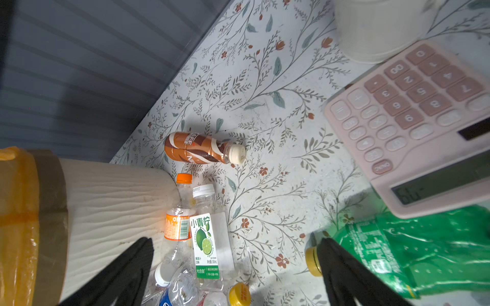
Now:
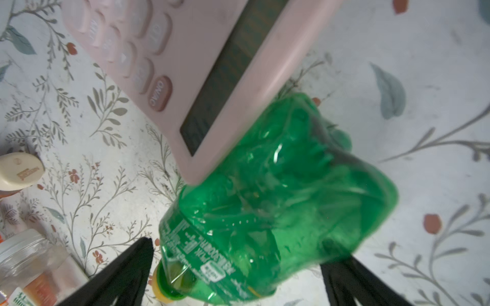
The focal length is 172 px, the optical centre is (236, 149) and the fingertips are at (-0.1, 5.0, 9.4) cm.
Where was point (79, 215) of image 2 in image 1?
[250, 192]
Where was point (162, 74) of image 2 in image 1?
[389, 160]
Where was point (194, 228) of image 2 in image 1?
[383, 237]
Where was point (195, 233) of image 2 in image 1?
[382, 240]
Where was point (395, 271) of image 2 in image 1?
out of view
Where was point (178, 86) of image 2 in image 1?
[398, 170]
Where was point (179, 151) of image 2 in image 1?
[390, 198]
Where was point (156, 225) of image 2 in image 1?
[310, 225]
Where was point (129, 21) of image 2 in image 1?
[378, 130]
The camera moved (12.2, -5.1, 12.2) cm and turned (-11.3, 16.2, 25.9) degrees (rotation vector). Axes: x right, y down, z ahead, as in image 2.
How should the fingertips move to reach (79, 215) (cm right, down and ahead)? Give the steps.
Match in image 1: (250, 192)
Lens distortion: small
With the camera's turn undone = (250, 192) rotated by (11.3, -16.2, -25.9) degrees = (212, 159)
Parallax in x = 212 - 79 = 133 px
Pixels from centre = 212 - 236 = -24 px
Depth = (focal length × move right - pixels from centre × move ahead) / parallax = (172 × 12.2 - (-24) × 12.2) / 133 = (2098.4 - (-292.8)) / 133 = 2391.2 / 133 = 18.0 cm
Right of the camera ≈ -16.4 cm
Down from the camera ≈ 6.5 cm
From the fingertips = (right, down, depth) - fingertips = (-16.4, 6.5, 18.0) - (-0.1, 5.0, 9.4) = (-16.3, 1.5, 8.6) cm
If I closed now, would that point be between the fingertips? no
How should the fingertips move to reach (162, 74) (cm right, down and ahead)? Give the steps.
Match in image 1: (389, 160)
Lens distortion: small
With the camera's turn undone = (389, 160) rotated by (11.3, -16.2, -25.9) degrees = (307, 79)
Parallax in x = 307 - 162 = 145 px
Pixels from centre = 307 - 236 = 71 px
Depth = (focal length × move right - pixels from centre × move ahead) / parallax = (172 × 12.2 - 71 × 12.2) / 145 = (2098.4 - 866.2) / 145 = 1232.2 / 145 = 8.5 cm
Right of the camera ≈ -3.6 cm
Down from the camera ≈ -3.5 cm
From the fingertips = (right, down, depth) - fingertips = (-3.6, -3.5, 8.5) - (-0.1, 5.0, 9.4) = (-3.5, -8.5, -0.9) cm
If I closed now, would that point be between the fingertips? no
